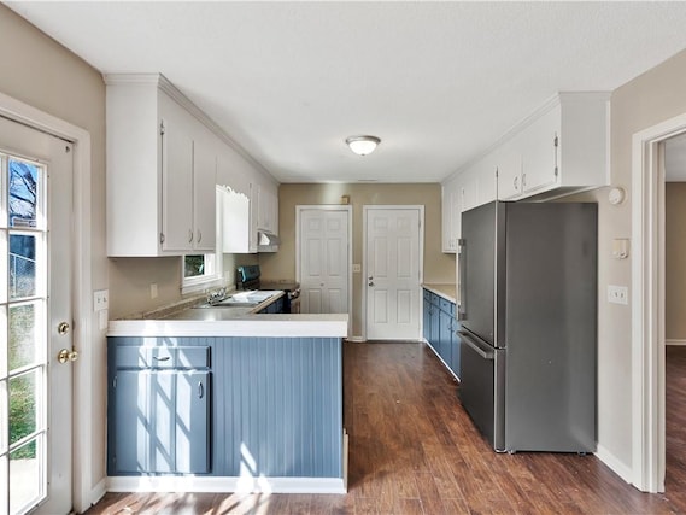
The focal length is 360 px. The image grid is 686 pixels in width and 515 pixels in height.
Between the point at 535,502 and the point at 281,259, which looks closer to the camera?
the point at 535,502

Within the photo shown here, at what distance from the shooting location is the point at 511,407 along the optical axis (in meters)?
2.47

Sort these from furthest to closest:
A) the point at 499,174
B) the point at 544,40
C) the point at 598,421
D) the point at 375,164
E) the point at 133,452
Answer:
the point at 375,164 > the point at 499,174 > the point at 598,421 > the point at 133,452 > the point at 544,40

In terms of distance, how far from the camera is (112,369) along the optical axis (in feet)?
6.76

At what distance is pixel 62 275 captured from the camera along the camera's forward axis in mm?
1795

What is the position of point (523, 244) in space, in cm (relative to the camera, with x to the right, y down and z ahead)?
(121, -9, 245)

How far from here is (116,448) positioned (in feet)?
6.78

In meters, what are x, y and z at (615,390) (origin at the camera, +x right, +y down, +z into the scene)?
(1.71, 0.83, 2.30)

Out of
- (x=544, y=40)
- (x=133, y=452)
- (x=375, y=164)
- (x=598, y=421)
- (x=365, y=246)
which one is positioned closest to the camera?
(x=544, y=40)

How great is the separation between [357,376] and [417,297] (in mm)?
1876

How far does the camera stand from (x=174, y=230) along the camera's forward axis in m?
2.23

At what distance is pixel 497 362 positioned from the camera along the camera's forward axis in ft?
8.11

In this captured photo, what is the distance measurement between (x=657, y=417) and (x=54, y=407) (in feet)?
10.6

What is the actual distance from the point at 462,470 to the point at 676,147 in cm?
371

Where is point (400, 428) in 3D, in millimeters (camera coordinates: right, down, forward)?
(446, 1320, 2812)

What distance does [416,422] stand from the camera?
2.91 meters

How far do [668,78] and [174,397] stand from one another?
125 inches

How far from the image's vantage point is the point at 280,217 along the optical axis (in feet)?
17.8

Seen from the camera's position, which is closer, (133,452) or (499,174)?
(133,452)

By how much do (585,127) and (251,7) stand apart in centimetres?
212

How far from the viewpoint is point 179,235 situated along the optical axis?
2293 mm

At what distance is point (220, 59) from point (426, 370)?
142 inches

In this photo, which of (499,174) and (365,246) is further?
(365,246)
